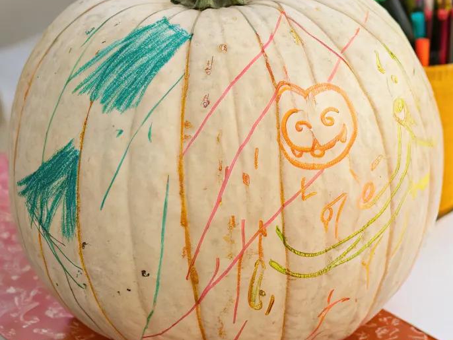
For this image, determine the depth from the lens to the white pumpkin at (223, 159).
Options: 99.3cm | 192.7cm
99.3cm
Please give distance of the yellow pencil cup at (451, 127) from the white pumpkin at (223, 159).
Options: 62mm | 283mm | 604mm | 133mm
283mm
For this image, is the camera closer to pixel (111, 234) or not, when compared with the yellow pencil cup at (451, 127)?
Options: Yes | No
Yes
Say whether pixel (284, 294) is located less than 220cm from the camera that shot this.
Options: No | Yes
Yes
